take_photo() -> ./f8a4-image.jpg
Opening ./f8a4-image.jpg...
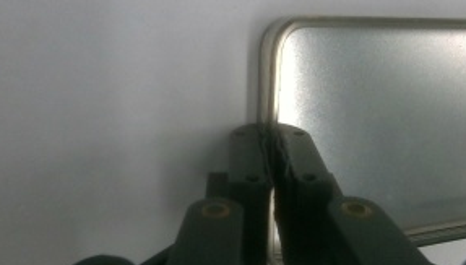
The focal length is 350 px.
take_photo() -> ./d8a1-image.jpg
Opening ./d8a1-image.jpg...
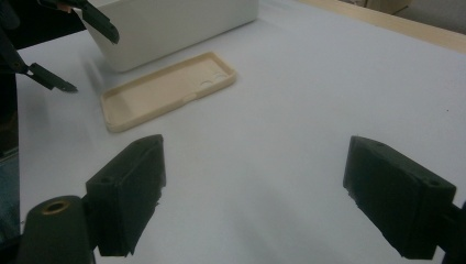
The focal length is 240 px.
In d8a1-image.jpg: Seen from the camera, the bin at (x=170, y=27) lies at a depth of 0.341 m.
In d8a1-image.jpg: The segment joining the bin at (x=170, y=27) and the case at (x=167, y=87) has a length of 0.096 m.
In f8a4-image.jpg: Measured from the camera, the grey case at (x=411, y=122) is 0.101 m away.
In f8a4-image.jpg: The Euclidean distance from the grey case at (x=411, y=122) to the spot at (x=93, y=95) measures 0.088 m.
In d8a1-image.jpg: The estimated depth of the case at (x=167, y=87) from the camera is 0.310 m.
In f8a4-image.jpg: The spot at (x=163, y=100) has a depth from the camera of 0.096 m.
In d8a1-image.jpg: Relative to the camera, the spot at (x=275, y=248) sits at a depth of 0.170 m.
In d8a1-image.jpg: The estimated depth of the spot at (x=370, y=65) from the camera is 0.298 m.
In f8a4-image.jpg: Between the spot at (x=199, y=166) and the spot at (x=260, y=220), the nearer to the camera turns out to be the spot at (x=260, y=220).
